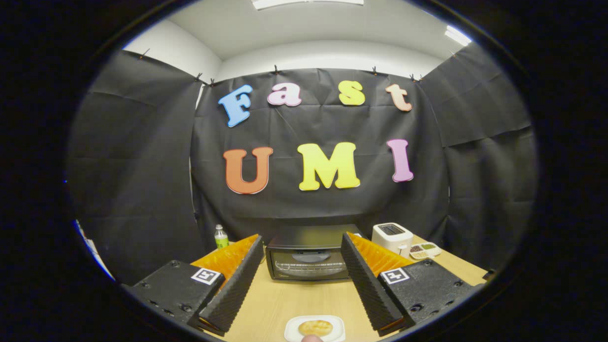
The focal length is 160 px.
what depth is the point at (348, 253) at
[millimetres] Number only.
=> 116
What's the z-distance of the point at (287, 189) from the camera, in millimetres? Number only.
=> 880
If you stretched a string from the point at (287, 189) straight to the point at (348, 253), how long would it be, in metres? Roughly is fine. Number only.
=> 0.78
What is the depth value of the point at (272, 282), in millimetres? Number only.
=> 438
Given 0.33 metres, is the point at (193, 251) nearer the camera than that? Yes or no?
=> no
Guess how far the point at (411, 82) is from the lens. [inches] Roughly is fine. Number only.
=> 41
